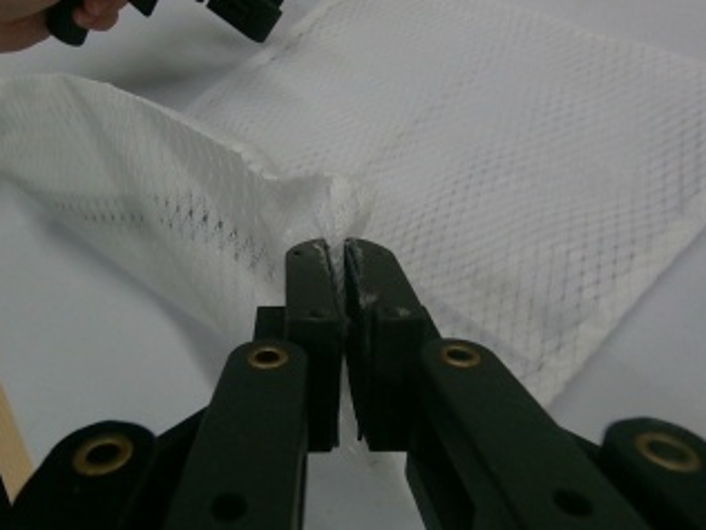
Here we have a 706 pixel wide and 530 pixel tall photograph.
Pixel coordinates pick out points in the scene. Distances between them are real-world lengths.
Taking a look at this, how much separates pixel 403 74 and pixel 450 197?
107mm

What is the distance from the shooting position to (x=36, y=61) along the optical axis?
1.351ft

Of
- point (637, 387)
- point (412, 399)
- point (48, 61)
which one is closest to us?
point (412, 399)

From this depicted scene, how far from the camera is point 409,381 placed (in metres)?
0.079

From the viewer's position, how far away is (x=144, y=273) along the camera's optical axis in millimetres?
249

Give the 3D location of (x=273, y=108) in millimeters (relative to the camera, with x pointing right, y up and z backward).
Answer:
(-53, 104, -319)

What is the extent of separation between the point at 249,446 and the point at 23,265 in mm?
301

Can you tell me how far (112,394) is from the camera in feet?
0.745

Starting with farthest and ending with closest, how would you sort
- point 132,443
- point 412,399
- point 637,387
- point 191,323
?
point 191,323 → point 637,387 → point 412,399 → point 132,443

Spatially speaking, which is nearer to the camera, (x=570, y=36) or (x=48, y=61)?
(x=570, y=36)

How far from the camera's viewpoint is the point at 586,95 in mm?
284

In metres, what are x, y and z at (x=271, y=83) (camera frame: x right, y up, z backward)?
(-0.057, 0.126, -0.334)

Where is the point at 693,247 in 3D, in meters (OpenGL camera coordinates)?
(0.147, 0.008, -0.224)

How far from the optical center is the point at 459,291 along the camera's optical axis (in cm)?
22.8

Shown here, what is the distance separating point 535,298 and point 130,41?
1.266ft

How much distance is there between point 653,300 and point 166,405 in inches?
8.56

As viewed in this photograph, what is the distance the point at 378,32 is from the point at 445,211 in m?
0.169

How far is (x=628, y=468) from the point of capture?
5.7cm

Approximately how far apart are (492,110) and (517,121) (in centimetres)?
1.6

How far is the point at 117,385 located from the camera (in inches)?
9.04

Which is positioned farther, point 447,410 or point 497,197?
point 497,197

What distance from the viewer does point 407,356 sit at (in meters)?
0.080

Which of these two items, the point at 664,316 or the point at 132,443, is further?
the point at 664,316
